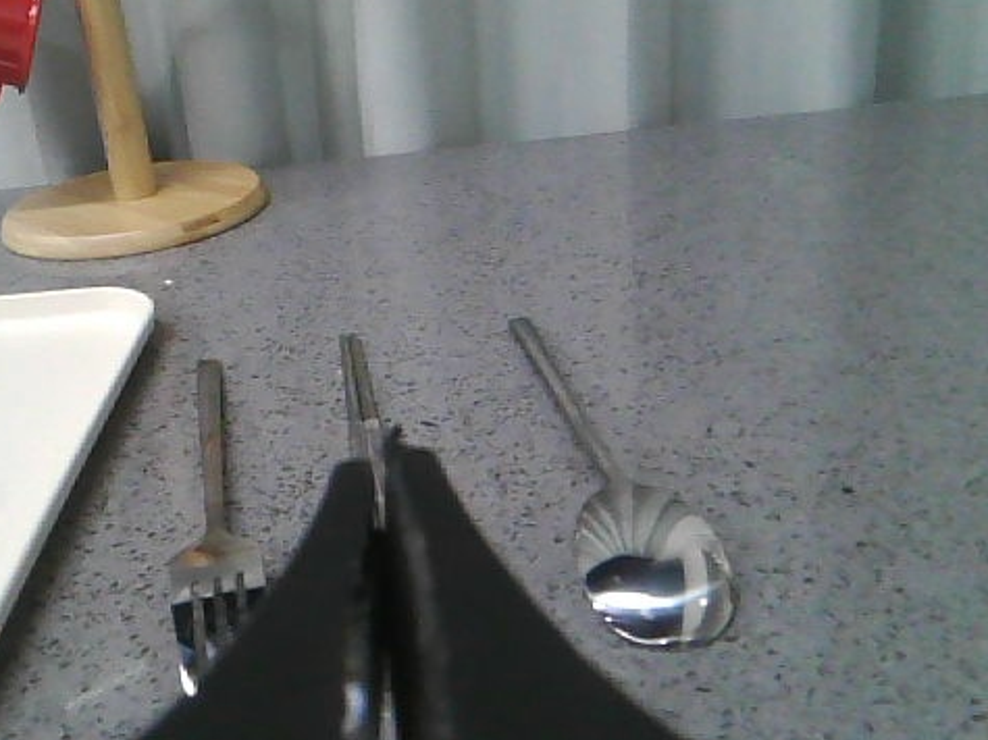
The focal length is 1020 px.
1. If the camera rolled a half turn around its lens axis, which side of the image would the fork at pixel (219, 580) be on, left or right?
right
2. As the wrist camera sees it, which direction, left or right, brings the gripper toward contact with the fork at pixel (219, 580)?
left
